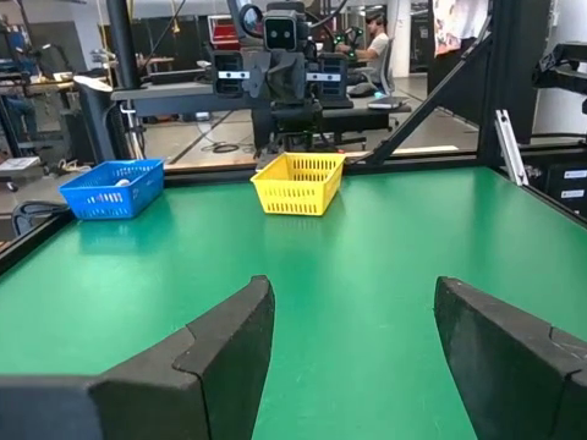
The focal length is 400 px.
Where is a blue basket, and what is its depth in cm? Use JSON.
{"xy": [100, 201], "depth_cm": 58.6}
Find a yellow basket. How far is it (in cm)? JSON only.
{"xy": [314, 171], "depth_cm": 70.0}
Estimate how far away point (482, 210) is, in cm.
57.3
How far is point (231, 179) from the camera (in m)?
0.75
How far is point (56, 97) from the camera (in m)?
3.64
